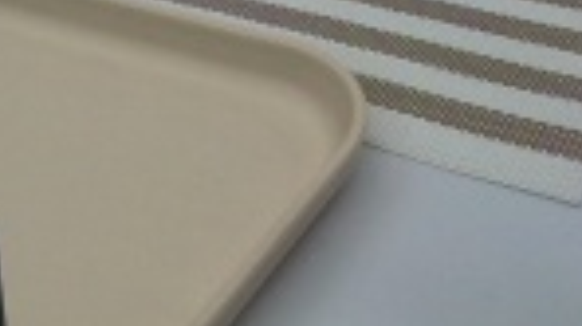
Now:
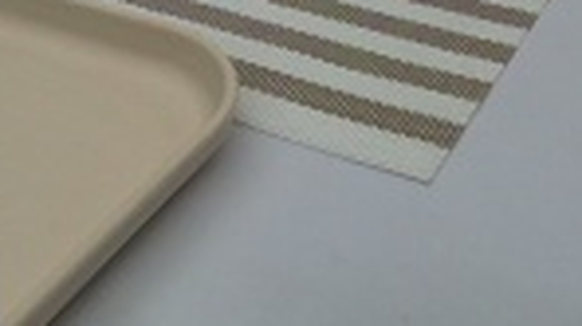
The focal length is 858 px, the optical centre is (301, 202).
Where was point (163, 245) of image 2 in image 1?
[299, 284]
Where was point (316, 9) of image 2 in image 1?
[436, 15]
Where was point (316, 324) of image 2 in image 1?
out of view
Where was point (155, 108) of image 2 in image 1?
[277, 131]
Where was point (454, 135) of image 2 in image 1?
out of view
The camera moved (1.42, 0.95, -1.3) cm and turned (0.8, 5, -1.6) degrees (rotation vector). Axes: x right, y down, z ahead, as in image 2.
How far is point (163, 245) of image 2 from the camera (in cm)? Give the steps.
Match in image 1: (299, 284)
Lens distortion: small
Without the rotation = (299, 284) rotated by (-0.8, -5, 1.6) degrees = (221, 295)
Parallax in x = 221 − 163 = 58 px
Pixels from centre = 221 − 301 = -80 px
Depth = (focal length × move right − pixels from centre × move ahead) ÷ parallax = (858 × 1.42 − (-80) × (-1.3)) ÷ 58 = (1218.36 − 104) ÷ 58 = 1114.36 ÷ 58 = 19.2 cm
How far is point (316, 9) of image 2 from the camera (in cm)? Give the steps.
Match in image 1: (436, 15)
Lens distortion: small
Without the rotation = (436, 15) rotated by (-0.8, -5, 1.6) degrees = (365, 32)
Parallax in x = 365 − 316 = 49 px
Pixels from centre = 365 − 301 = 64 px
Depth = (focal length × move right − pixels from centre × move ahead) ÷ parallax = (858 × 1.42 − 64 × (-1.3)) ÷ 49 = (1218.36 − (-83.2)) ÷ 49 = 1301.56 ÷ 49 = 26.6 cm
